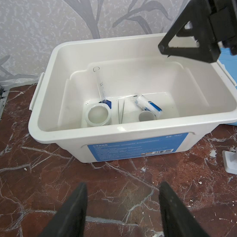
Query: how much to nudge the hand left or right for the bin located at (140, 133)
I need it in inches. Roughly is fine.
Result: right 1 in
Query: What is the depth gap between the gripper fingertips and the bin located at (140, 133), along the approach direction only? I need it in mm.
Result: approximately 110 mm
